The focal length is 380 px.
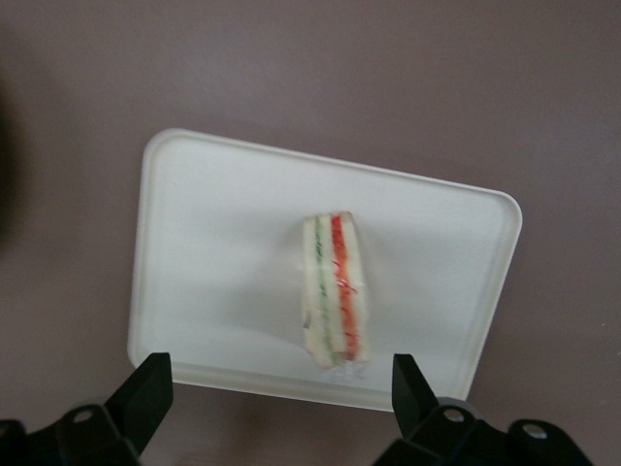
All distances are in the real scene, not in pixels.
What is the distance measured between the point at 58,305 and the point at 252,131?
27.5 cm

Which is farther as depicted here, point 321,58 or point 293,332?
point 293,332

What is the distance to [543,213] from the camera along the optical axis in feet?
1.27

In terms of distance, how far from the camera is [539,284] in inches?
16.04

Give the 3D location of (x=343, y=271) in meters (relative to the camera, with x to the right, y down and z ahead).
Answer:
(0.026, 0.029, 0.331)

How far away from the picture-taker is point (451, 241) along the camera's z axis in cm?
39.0

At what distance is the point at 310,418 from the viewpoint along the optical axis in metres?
0.44

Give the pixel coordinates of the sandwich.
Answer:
[333,289]

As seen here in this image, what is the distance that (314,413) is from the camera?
436mm

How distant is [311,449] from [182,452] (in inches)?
6.03

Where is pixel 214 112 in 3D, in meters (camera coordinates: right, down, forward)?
(-0.093, -0.119, 0.356)

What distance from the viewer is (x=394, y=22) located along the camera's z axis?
0.34 metres

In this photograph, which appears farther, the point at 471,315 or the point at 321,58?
the point at 471,315

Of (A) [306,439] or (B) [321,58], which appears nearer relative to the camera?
(B) [321,58]

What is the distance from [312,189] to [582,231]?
289mm

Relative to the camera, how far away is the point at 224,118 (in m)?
0.36

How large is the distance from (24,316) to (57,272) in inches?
2.51

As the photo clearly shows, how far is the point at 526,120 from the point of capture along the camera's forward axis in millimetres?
366
